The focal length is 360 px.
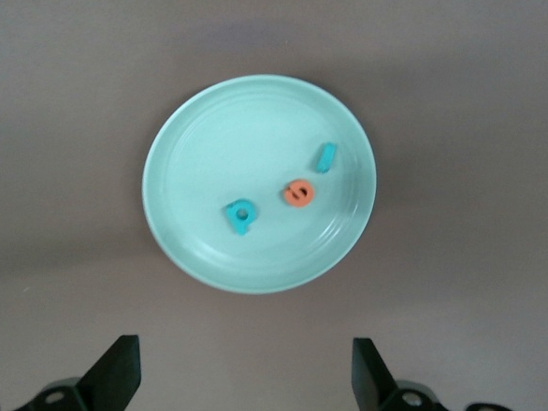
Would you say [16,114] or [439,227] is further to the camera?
[439,227]

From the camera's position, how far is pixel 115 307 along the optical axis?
14.48 inches

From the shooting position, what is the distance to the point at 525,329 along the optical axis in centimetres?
44.7

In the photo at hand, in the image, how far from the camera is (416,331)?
42.9 cm

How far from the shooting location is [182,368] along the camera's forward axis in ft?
1.35

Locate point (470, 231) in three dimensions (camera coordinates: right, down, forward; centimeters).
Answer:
(20.7, 2.8, 37.9)

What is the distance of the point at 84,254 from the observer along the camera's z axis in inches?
13.38

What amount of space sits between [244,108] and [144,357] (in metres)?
0.29

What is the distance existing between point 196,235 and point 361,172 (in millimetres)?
160

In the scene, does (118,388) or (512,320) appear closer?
(118,388)

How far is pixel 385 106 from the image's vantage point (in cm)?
31.5

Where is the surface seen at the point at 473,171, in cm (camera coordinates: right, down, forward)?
(19.4, -3.3, 35.0)

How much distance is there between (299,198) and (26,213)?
24.3 cm

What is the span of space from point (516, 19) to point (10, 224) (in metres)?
0.47

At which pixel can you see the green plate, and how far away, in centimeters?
[216, 147], 30.8 centimeters

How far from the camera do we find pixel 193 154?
0.31 meters

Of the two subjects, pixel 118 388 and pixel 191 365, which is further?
pixel 191 365

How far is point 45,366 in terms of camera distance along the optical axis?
1.275 feet
